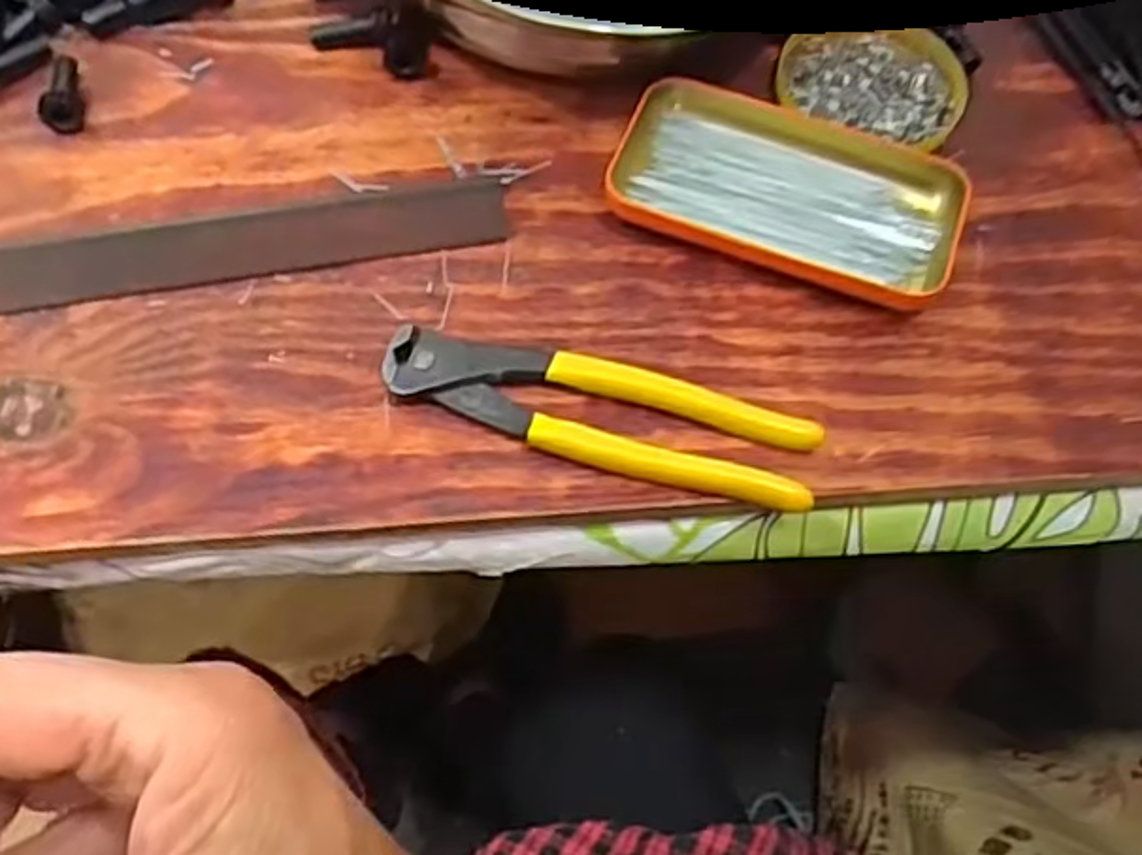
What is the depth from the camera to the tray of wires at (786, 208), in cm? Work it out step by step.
Edges: (620, 139), (960, 243)
Real span across the line of sight ≈ 15.1 cm
Span in pixels = √((960 - 620)² + (243 - 139)²) = 356 px
Focal length ≈ 1080 px
Distance from the camera = focal length × real span / span in pixels = 1080 × 15.1 / 356 = 45.8 cm
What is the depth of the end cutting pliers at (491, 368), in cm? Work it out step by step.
Edges: (381, 381), (810, 490)
Real span across the line of sight ≈ 16.7 cm
Span in pixels = √((810 - 381)² + (490 - 381)²) = 443 px
Distance from the camera = focal length × real span / span in pixels = 1080 × 16.7 / 443 = 40.7 cm
